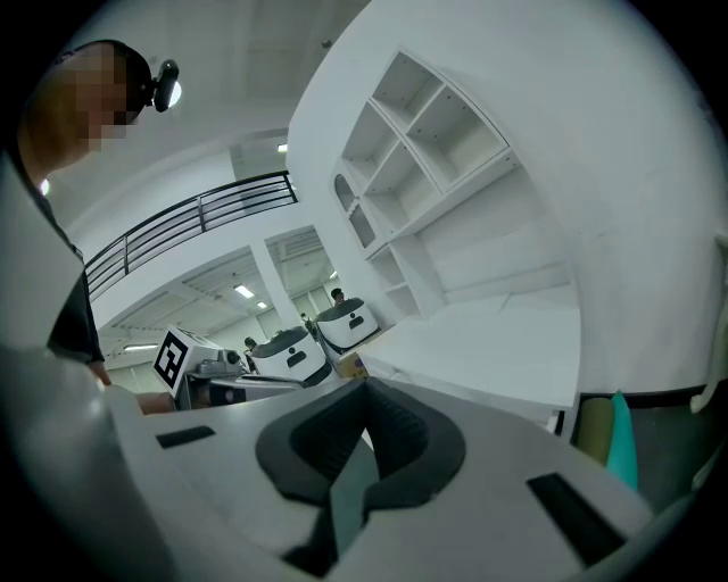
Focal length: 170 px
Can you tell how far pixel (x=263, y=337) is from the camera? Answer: 468.7 cm.
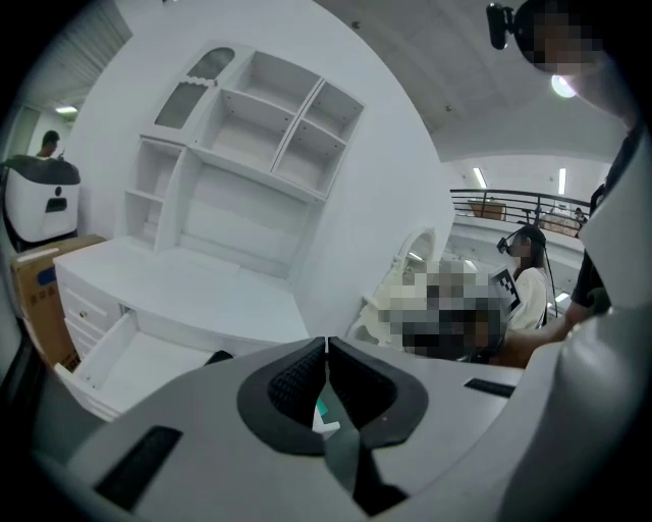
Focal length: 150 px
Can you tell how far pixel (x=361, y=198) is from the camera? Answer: 103.1 cm.
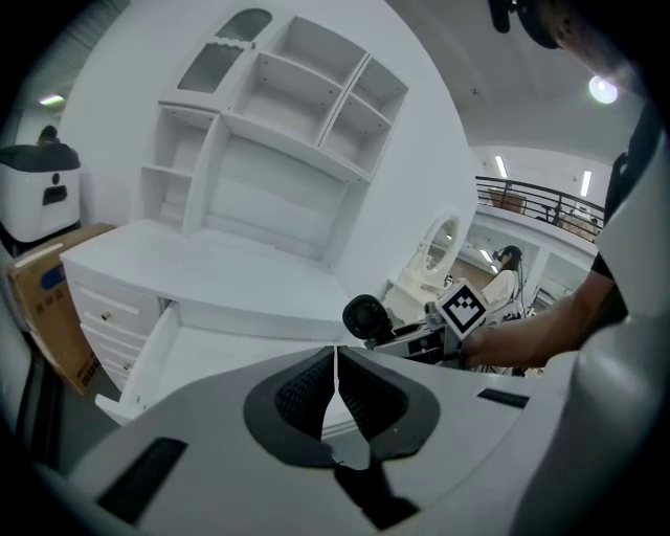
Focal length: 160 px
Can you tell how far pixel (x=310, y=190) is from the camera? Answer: 81.0 cm.
